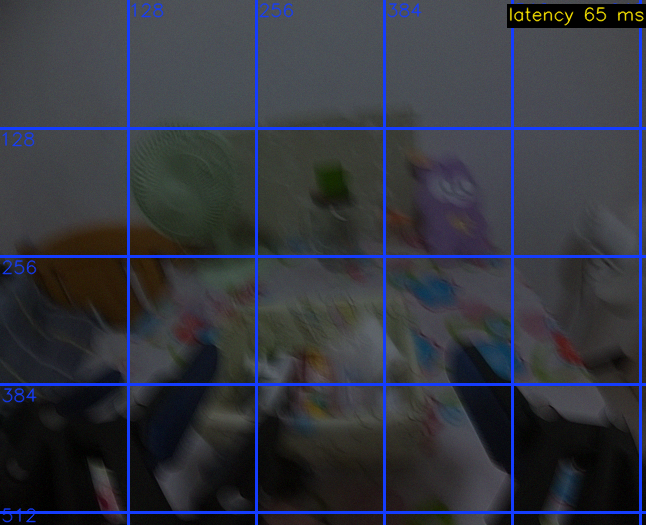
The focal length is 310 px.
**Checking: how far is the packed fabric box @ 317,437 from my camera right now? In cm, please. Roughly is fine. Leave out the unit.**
20

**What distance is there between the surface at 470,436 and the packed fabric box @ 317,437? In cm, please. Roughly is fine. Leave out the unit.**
16

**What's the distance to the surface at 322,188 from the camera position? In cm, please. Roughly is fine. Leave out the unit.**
53

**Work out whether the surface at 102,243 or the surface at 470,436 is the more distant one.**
surface at 102,243

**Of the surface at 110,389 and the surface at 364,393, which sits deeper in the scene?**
surface at 364,393

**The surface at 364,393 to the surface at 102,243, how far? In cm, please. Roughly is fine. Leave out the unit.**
88

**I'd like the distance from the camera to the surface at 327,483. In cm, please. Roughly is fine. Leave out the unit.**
23

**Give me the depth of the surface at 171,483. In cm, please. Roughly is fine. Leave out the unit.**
23

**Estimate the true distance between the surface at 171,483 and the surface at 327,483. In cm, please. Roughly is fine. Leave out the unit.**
16

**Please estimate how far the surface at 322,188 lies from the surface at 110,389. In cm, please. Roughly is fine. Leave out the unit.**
47

